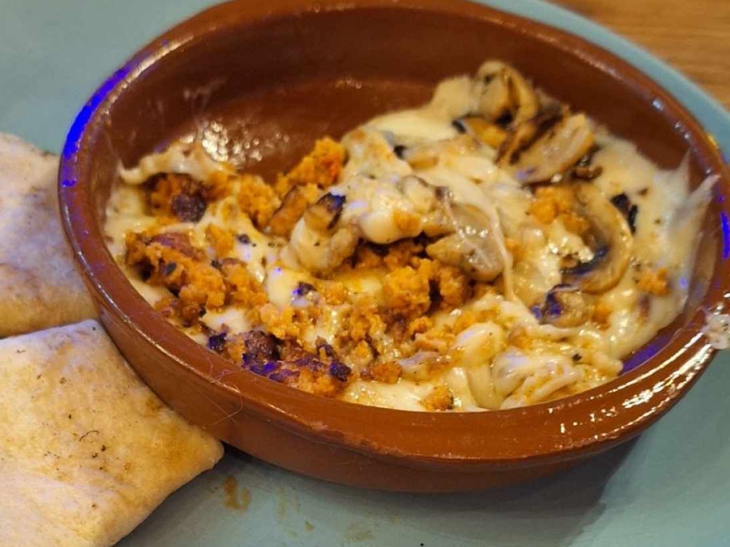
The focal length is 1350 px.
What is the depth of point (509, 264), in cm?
29.2
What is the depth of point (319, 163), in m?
0.31
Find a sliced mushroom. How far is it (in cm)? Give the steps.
Position in the image: (601, 241)
Edges: (592, 182), (602, 291)
Span in the image = sqrt((602 - 592)^2 + (291 - 182)^2) = 109 px
Real span ≈ 2.4 cm
Depth = focal length * real span / span in the image = 1350 * 2.4 / 109 = 29.7 cm
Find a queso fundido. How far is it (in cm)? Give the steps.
Position in the image: (421, 252)
Edges: (118, 260), (698, 239)
Span in the image = sqrt((698 - 118)^2 + (260 - 239)^2) = 580 px
Real span ≈ 12.5 cm
Depth = focal length * real span / span in the image = 1350 * 12.5 / 580 = 29.1 cm
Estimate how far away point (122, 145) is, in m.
0.30
